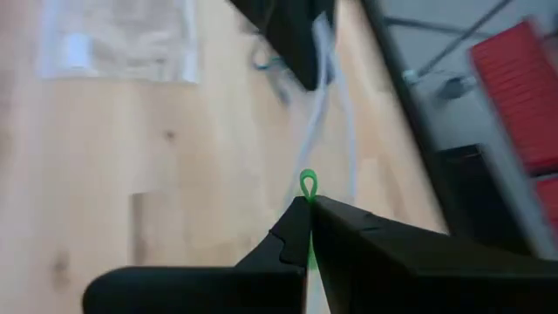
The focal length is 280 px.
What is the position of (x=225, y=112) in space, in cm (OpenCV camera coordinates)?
(-6.3, -5.3, 32.2)

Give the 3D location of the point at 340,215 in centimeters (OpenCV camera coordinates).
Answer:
(1.7, 1.6, 7.9)

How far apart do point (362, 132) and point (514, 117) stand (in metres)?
0.989

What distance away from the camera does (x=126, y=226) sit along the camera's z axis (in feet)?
0.813

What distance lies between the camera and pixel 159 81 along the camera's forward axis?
311 mm

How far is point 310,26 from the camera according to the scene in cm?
11.1

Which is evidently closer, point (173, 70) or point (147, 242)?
point (147, 242)

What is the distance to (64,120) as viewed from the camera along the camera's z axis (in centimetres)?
26.4

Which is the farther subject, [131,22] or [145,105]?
[131,22]

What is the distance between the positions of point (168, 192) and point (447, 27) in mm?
2306

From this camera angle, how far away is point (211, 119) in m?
0.313

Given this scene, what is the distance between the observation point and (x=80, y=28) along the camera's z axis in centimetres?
30.5

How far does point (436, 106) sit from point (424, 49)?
438 mm

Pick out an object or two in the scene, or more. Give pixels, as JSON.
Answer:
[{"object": "light green rubber band", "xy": [307, 185]}]

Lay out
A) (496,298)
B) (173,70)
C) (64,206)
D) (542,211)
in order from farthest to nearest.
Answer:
(542,211), (173,70), (64,206), (496,298)

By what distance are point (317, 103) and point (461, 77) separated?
1.568m

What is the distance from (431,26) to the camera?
1.890 metres

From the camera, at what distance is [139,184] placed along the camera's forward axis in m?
0.264
